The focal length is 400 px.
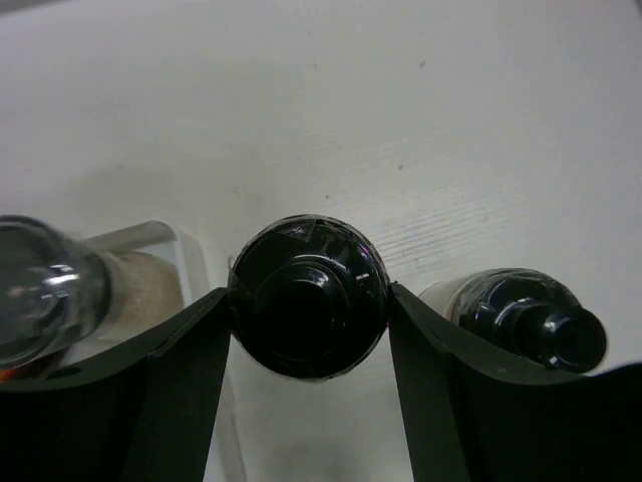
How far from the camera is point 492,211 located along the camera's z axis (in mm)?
297

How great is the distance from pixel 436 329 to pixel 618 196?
0.940 ft

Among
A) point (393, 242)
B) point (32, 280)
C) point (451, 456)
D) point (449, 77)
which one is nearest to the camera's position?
point (451, 456)

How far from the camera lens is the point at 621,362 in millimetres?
277

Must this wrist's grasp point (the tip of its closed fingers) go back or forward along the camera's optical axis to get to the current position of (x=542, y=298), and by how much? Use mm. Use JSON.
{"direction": "forward", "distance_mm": 19}

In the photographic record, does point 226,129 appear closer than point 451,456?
No

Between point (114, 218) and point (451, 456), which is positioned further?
point (114, 218)

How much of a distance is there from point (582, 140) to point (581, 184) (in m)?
0.037

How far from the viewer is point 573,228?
0.294 meters

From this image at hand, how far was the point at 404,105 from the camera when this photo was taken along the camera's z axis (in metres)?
0.312

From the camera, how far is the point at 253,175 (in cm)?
30.3

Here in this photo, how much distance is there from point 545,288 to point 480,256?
0.396 feet

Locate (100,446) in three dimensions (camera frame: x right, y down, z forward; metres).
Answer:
(-0.036, 0.032, 0.063)

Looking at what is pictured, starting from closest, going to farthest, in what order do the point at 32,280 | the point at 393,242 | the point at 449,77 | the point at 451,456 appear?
1. the point at 451,456
2. the point at 32,280
3. the point at 393,242
4. the point at 449,77

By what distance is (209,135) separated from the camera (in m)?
0.310

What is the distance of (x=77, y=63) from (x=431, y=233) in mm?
318

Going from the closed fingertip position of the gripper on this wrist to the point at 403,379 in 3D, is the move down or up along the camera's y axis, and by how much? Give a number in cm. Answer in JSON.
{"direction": "down", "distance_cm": 2.3}

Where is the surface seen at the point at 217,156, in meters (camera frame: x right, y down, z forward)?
(-0.082, -0.069, 0.306)

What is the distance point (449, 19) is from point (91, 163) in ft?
1.028

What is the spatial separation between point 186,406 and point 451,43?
33.4 cm

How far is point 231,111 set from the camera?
1.026 feet

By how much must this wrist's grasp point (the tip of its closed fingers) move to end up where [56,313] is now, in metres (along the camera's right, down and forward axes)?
(-0.102, 0.008, 0.007)

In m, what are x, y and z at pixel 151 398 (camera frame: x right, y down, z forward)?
(-0.035, 0.031, 0.080)

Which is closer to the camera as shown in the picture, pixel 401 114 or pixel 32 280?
pixel 32 280

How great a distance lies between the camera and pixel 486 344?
8.9cm

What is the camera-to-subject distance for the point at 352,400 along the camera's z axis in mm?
275

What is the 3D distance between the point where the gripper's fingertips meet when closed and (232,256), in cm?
15.7
